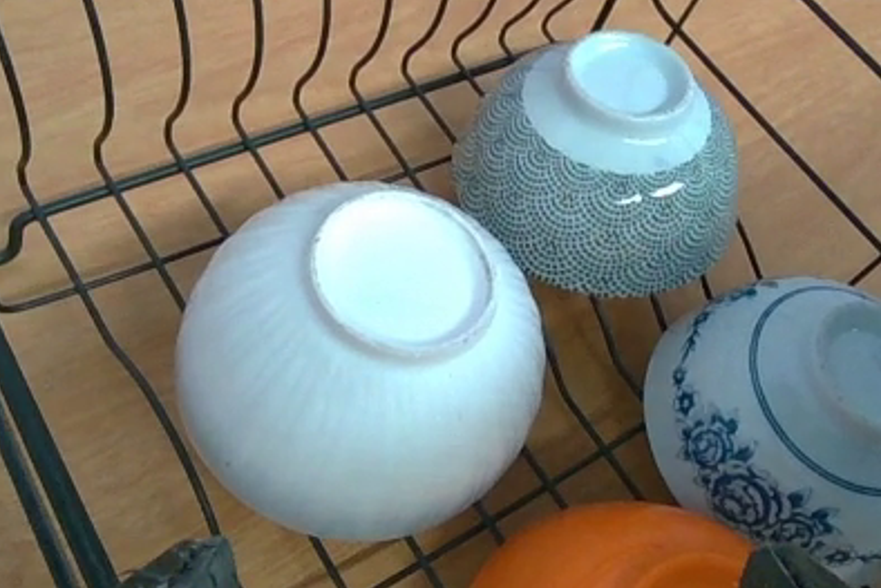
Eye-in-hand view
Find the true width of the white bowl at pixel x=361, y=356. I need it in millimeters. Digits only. 107
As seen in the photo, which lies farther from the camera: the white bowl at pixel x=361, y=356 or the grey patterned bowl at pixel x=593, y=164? grey patterned bowl
